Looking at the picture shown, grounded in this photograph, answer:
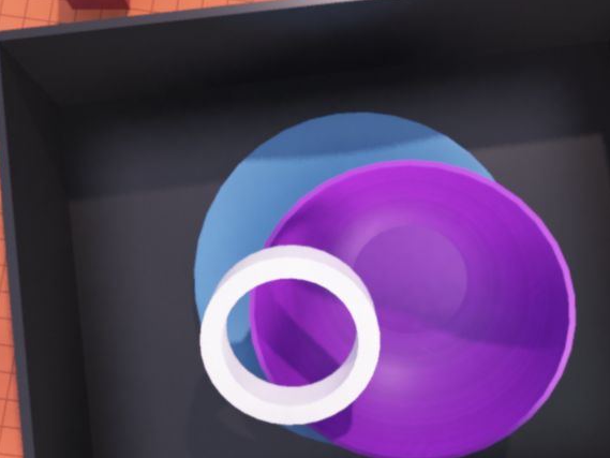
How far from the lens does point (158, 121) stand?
1.777ft

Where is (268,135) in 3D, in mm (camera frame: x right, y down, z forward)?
(-25, -64, 542)

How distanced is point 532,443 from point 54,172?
35.9cm

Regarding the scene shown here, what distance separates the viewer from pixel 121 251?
528 millimetres

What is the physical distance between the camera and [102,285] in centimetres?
52.5

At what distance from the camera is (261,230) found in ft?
1.72

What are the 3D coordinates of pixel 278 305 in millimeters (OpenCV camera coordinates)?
(-16, 47, 481)

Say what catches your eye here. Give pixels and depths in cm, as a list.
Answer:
- bowl (434, 304): 50.8 cm

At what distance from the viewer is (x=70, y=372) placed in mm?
480

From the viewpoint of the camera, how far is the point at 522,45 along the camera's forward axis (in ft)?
1.79

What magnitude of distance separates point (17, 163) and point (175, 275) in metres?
0.14

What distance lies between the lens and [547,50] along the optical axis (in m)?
0.56

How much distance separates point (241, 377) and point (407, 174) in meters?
0.15

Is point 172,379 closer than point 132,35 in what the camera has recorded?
No

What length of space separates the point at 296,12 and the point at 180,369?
240 millimetres

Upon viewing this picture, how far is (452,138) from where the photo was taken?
0.55 m

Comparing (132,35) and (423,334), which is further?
(423,334)
